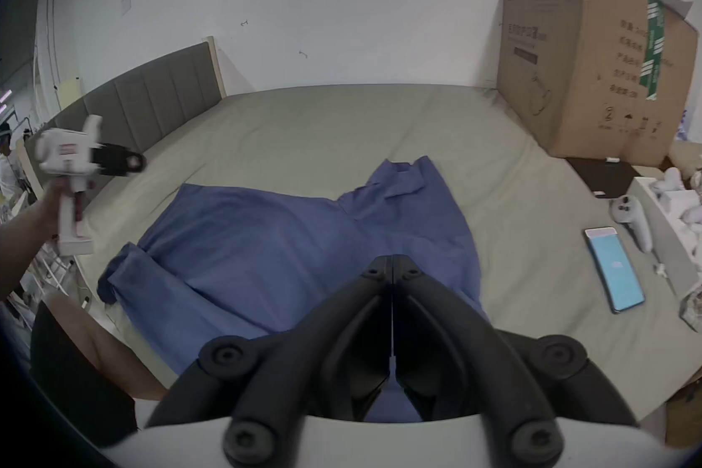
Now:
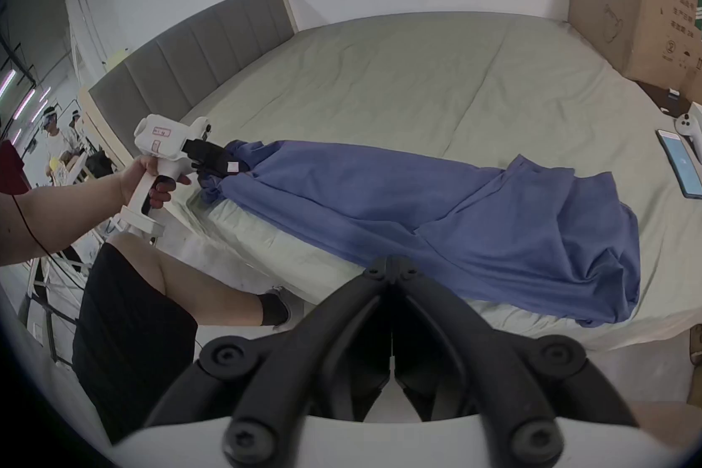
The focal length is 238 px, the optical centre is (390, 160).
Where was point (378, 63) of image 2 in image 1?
[270, 160]
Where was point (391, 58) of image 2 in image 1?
[285, 153]
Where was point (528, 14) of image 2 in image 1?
[453, 83]
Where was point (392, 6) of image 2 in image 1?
[315, 76]
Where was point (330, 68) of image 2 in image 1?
[227, 160]
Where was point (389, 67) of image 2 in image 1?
[278, 167]
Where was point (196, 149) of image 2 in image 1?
moved
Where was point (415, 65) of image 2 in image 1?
[303, 166]
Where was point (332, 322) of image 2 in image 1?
on the gripper
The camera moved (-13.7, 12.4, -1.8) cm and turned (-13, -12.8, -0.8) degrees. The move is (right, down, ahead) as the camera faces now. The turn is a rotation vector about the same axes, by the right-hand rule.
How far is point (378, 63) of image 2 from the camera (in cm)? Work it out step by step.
Match in image 1: (270, 160)
Lens distortion: too large to triangulate
Depth by eye ≈ 59.6 cm
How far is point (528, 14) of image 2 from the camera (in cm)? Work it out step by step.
Match in image 1: (453, 83)
Lens distortion: too large to triangulate
Depth by eye ≈ 87.6 cm
